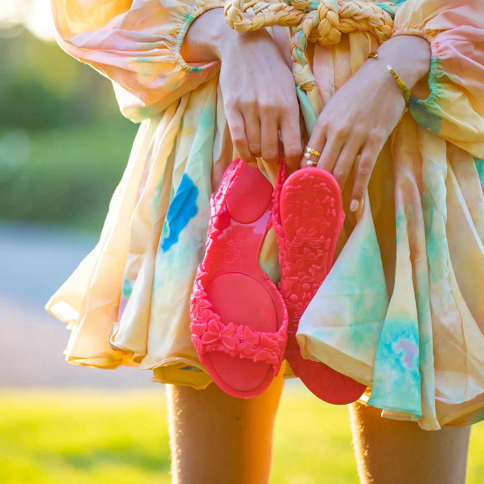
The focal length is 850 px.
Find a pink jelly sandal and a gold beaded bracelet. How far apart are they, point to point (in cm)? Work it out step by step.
Pink jelly sandal: at (309, 265), depth ≈ 84.1 cm
Gold beaded bracelet: at (396, 78), depth ≈ 84.3 cm
Gap across the image ≈ 20.4 cm
Depth gap = 84.3 - 84.1 = 0.2 cm
Total distance = sqrt(gap across the image^2 + depth gap^2) = sqrt(20.4^2 + 0.2^2) = 20.4 cm
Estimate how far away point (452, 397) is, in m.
0.827
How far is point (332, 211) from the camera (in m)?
0.810
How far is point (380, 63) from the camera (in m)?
0.848
